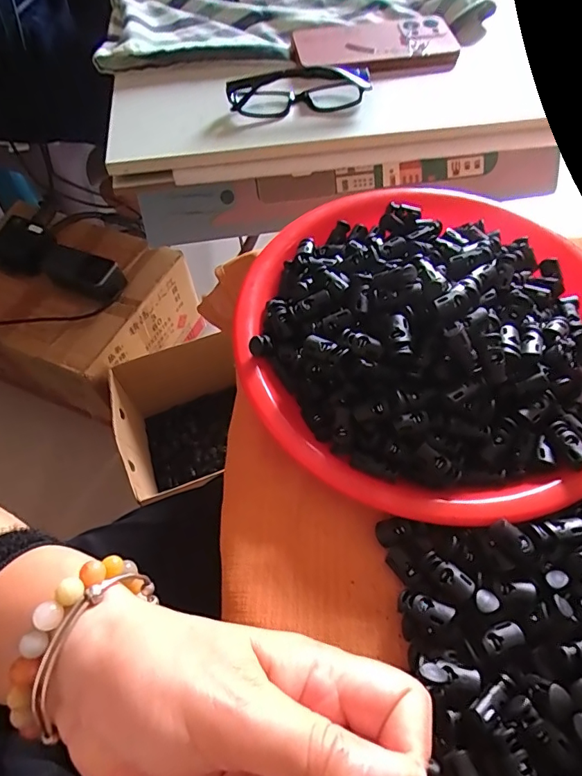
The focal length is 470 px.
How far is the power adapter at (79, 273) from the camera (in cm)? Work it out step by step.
Edge pixels: (44, 258), (125, 288)
Physical size: about 14.2 cm
Size in the image = sqrt((125 - 44)^2 + (288 - 258)^2) = 86 px
Distance from the camera = focal length * physical size / size in the image = 470 * 14.2 / 86 = 77.6 cm
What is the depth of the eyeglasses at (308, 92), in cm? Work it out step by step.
Edge pixels: (227, 101), (370, 83)
Physical size: about 14.1 cm
Size in the image = sqrt((370 - 227)^2 + (101 - 83)^2) = 144 px
Distance from the camera = focal length * physical size / size in the image = 470 * 14.1 / 144 = 46.0 cm
